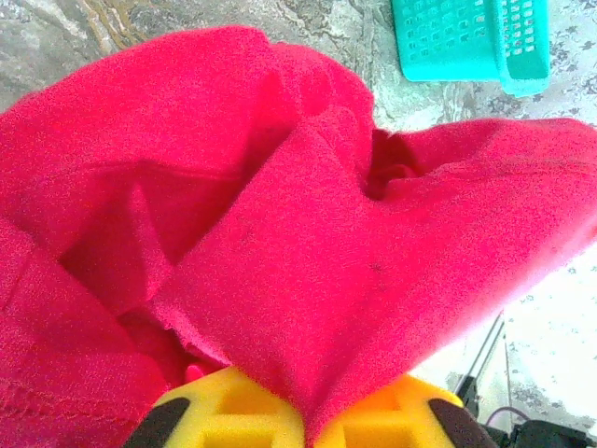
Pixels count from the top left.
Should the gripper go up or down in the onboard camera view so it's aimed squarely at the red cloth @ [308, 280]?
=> up
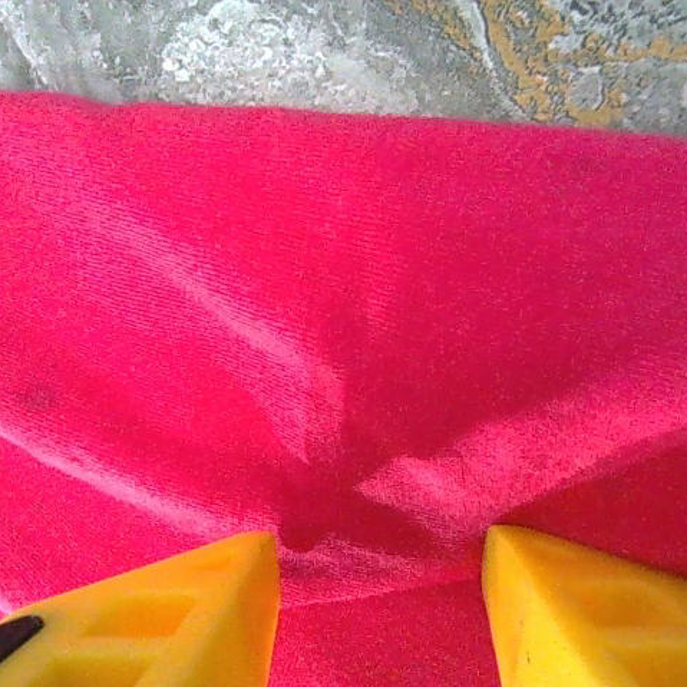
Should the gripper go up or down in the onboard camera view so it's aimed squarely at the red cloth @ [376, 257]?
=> up
